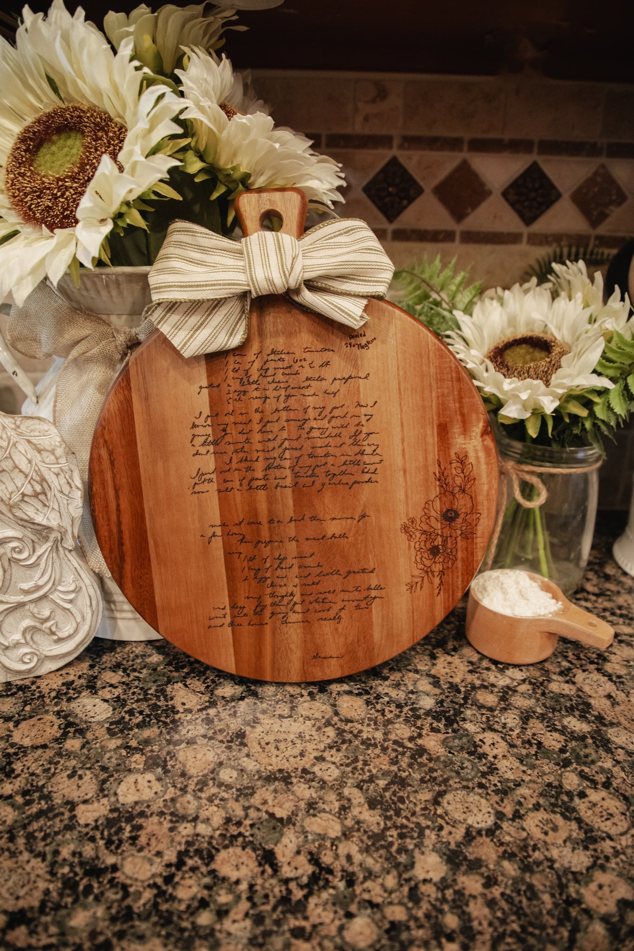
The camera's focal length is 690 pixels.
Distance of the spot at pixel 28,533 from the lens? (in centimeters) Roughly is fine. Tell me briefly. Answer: Estimated at 47 cm.
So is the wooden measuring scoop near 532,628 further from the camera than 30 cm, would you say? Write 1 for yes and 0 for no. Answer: 1
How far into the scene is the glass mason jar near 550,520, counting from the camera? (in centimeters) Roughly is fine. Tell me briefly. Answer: The camera is 58 cm from the glass mason jar near 550,520.
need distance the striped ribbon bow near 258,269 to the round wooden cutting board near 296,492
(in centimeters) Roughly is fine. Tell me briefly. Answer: I get 15 cm.
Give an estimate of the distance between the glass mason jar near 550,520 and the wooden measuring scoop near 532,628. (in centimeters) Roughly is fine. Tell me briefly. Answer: Approximately 12 cm.
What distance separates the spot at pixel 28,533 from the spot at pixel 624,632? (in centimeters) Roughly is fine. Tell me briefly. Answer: It's about 46 cm.
